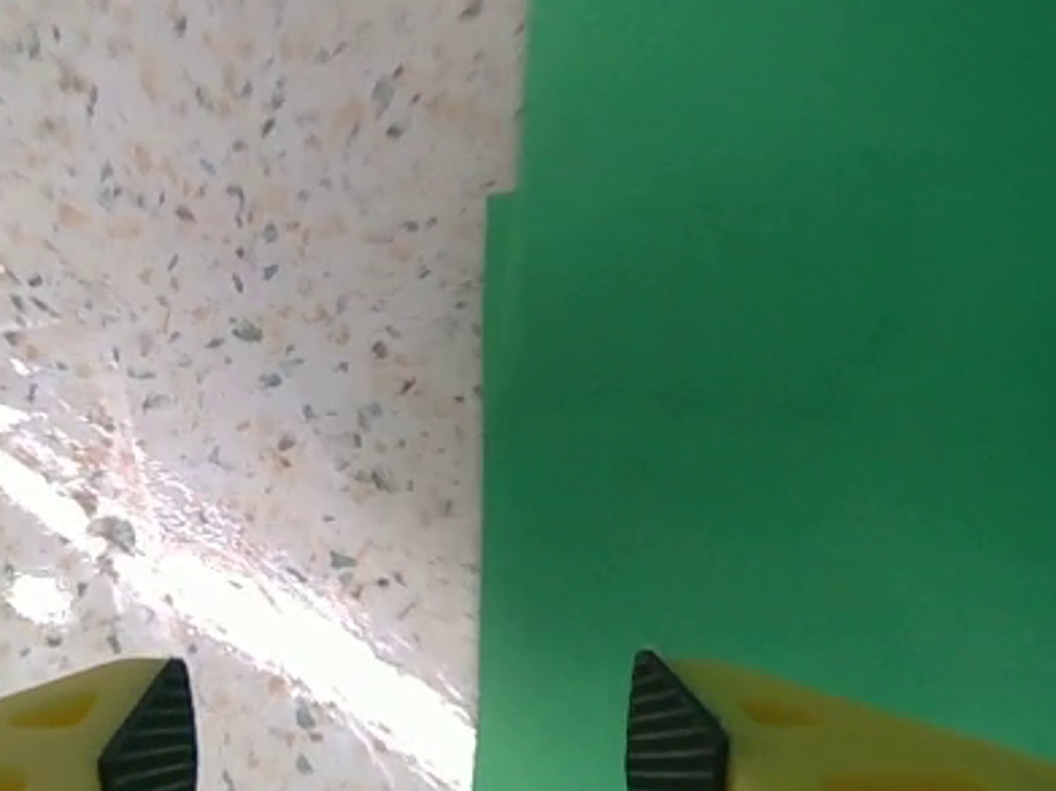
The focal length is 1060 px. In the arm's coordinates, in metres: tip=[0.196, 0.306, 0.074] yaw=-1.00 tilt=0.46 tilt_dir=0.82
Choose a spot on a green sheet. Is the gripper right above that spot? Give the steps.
Green sheet: at (846, 301)
Where the gripper would land: (466, 542)
Offset right in the picture: about 0.054 m
Offset up in the picture: about 0.036 m
Picture right, in the arm's axes = (cos(yaw), sin(yaw)) = (cos(-1.00), sin(-1.00)) = (0.540, -0.841)
Picture up, in the arm's axes = (-sin(yaw), cos(yaw)) = (0.841, 0.540)
Move = offset right * picture right + offset up * picture up = 0.054 * (0.540, -0.841) + 0.036 * (0.841, 0.540) = (0.059, -0.026) m
Goal = tip + move = (0.196, 0.306) + (0.059, -0.026) = (0.255, 0.280) m
Distance to move = sqrt(0.059^2 + (-0.026)^2) = 0.064 m
Lined up (within 0.02 m)? 0.064 >= 0.02, so no
